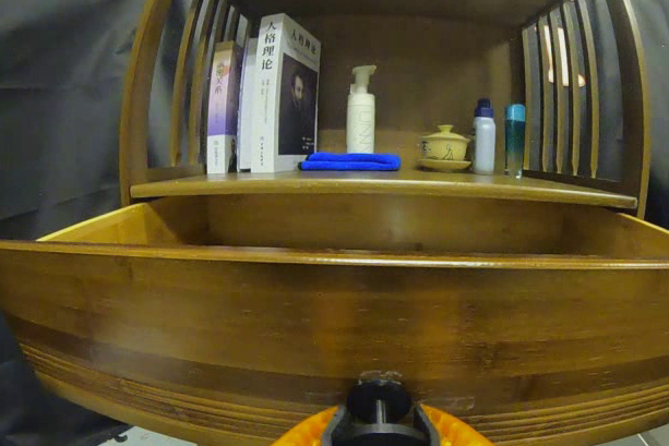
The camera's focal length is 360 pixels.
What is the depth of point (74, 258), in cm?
13.5
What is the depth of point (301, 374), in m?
0.149
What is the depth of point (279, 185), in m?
0.300
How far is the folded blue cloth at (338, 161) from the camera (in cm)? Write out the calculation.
Real span ≈ 13.9 cm
Edges: (304, 161), (401, 163)
Span in the image = √((401 - 304)² + (163 - 161)²) = 97 px
Depth = focal length · real span / span in the image = 360 · 13.9 / 97 = 51.6 cm
